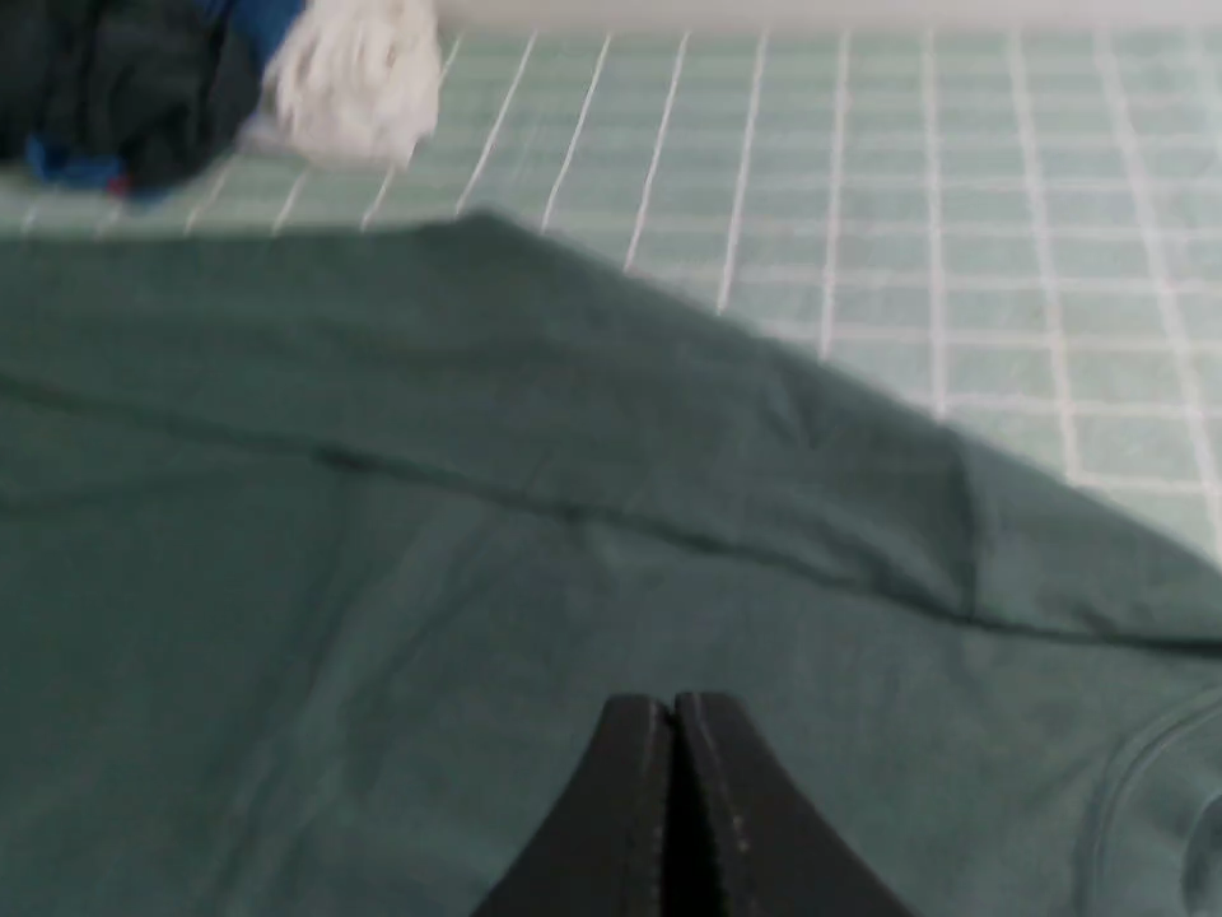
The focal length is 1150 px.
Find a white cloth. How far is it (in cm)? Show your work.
Position in the image: (353, 71)
Endpoints: (264, 82), (439, 82)
Apparent size = 439 - 264 = 175 px
Actual size ≈ 9.9 cm
Depth = focal length × actual size / apparent size = 1150 × 9.9 / 175 = 65.1 cm
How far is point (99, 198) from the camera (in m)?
0.64
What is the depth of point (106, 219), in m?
0.63
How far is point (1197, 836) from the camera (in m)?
0.35
